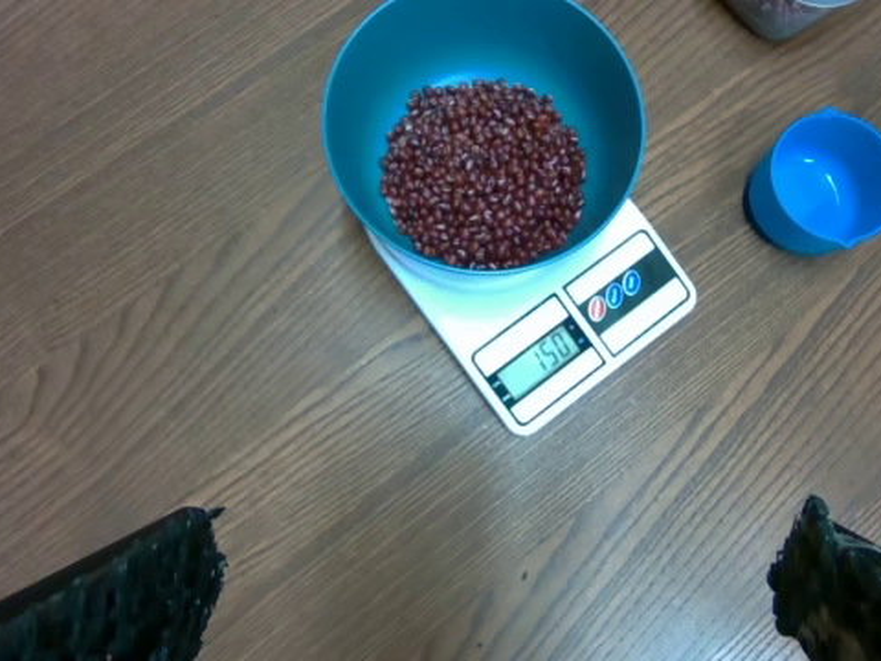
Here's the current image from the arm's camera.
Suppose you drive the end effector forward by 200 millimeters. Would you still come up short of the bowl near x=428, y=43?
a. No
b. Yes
b.
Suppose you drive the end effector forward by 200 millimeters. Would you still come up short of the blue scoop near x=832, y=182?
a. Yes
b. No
a.
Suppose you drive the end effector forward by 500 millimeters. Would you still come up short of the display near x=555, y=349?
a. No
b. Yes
a.
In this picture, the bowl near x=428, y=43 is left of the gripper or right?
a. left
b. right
a.
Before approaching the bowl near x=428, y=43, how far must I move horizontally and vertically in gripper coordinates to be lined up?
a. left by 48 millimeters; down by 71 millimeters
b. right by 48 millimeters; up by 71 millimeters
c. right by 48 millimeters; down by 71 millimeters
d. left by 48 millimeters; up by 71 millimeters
d.
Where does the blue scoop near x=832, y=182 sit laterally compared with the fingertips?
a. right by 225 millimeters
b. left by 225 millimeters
a.
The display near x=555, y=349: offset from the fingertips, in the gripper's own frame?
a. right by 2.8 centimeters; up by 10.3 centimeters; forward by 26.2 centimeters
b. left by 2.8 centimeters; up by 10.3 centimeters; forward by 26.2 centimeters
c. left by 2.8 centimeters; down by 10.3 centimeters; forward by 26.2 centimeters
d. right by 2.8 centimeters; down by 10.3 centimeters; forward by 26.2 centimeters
d.
